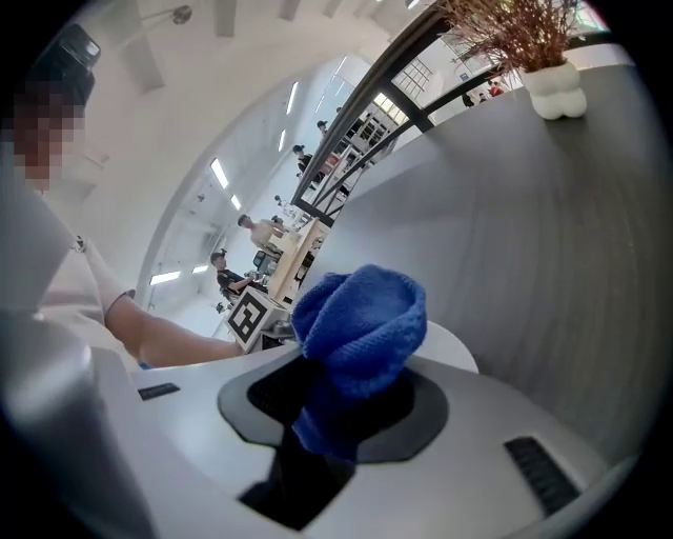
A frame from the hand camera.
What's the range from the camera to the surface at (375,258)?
The distance from the camera to the surface at (375,258) is 0.359 m.
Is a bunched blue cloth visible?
yes
